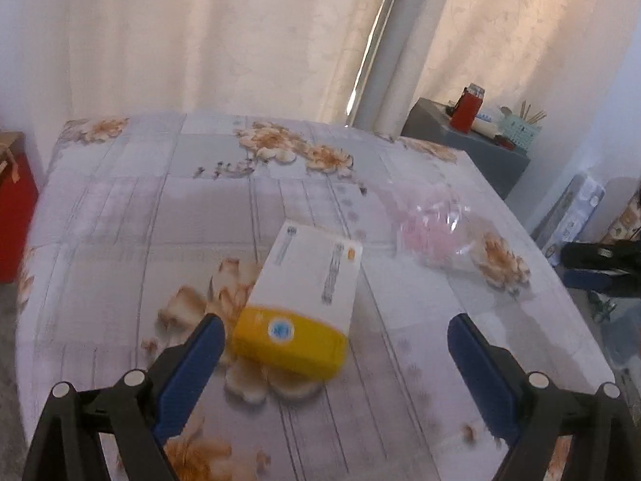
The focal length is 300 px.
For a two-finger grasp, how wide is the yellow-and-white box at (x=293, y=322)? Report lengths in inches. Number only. 2.7
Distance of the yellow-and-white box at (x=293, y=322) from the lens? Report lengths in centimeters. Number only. 18.1
